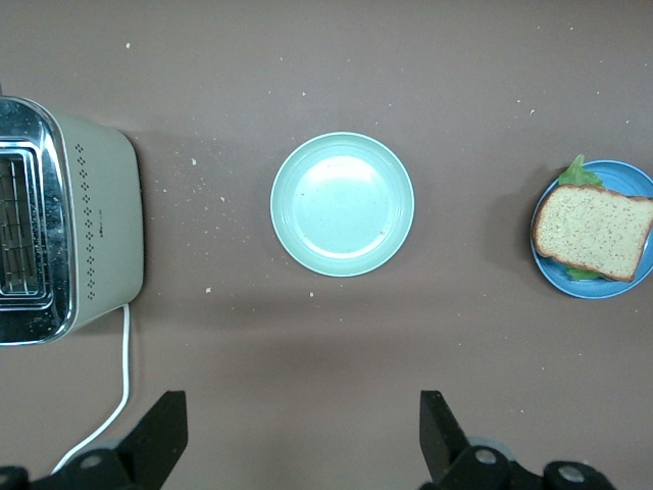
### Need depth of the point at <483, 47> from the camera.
Somewhere near 0.544 m.

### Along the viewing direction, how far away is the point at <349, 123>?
0.553 m, roughly.

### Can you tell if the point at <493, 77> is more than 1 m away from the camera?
no

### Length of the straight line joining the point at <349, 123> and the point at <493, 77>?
That's roughly 0.211 m.

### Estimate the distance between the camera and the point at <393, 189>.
The camera is 0.553 m from the point at <393, 189>.

